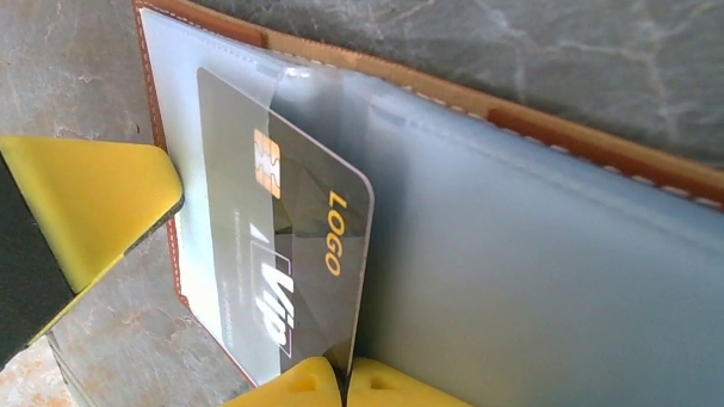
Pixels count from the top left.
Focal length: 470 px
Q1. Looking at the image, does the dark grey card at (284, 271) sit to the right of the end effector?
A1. No.

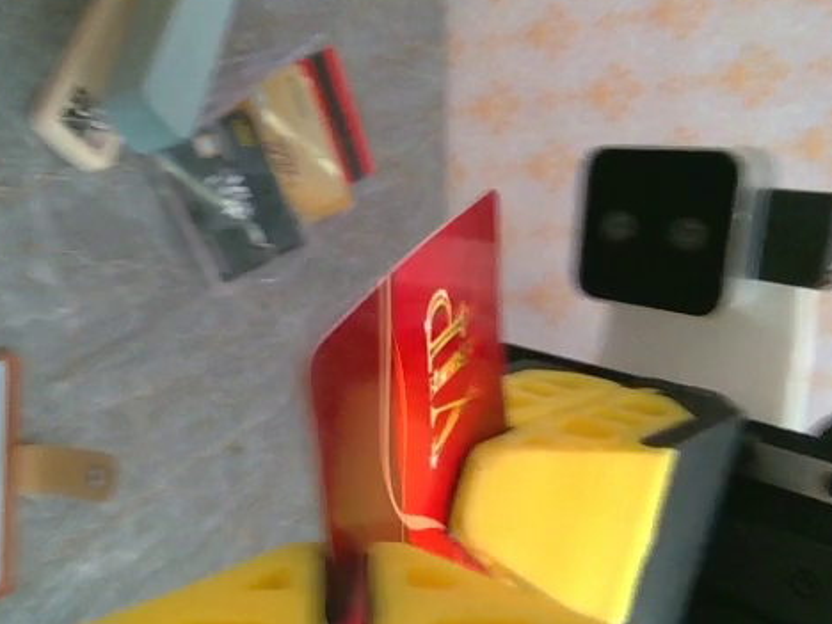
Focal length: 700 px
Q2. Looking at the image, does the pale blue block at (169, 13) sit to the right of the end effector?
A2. No.

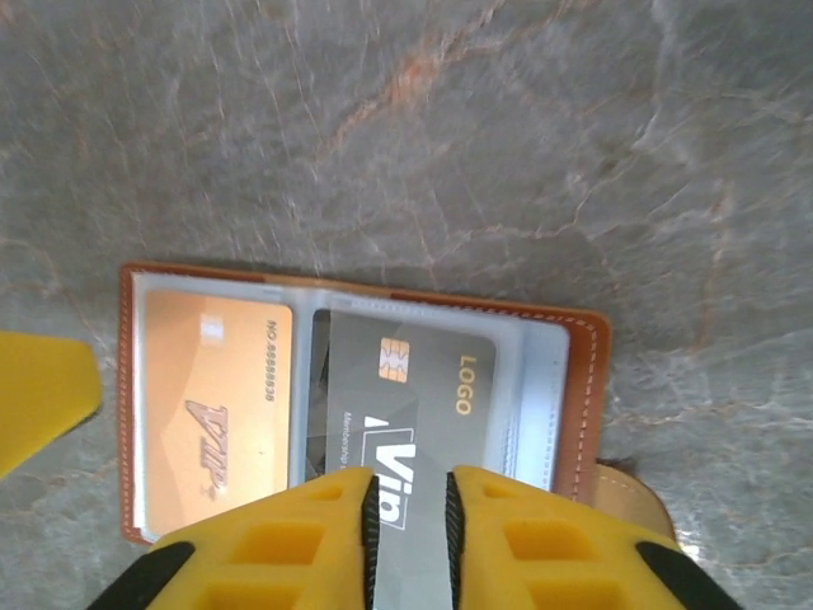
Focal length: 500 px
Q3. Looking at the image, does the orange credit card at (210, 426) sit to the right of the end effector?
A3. No.

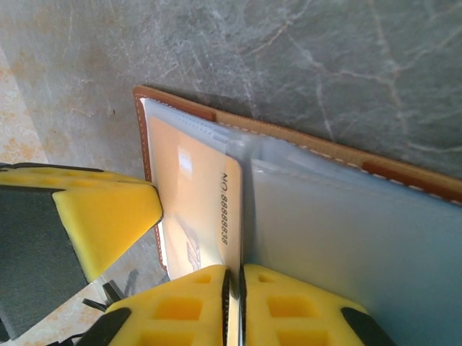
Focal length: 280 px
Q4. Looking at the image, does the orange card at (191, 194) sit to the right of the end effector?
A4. No.

